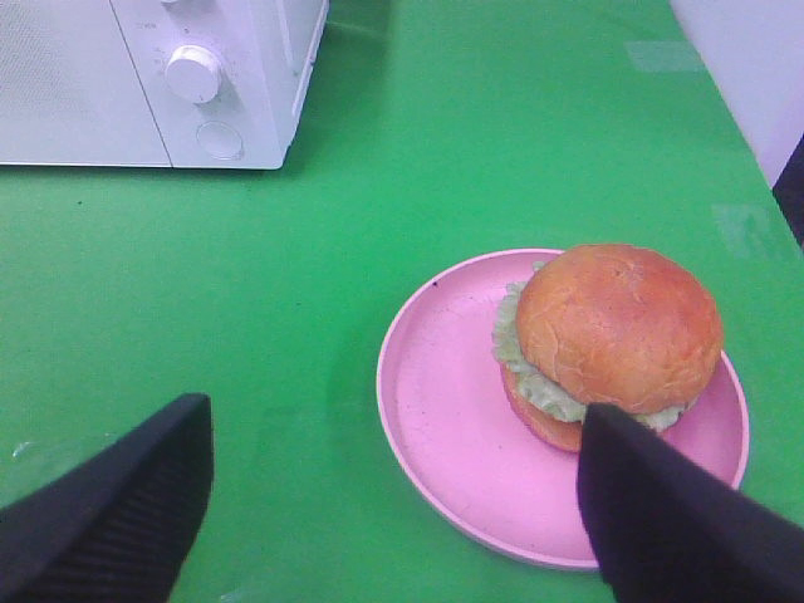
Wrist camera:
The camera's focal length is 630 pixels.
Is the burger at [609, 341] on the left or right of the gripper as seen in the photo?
For the burger at [609, 341], it's right.

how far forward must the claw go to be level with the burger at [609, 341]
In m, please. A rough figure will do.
0.17 metres along the approach axis.

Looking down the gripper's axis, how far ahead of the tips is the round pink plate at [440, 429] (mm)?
That'd be 216 millimetres.

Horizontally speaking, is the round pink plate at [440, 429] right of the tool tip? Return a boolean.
true

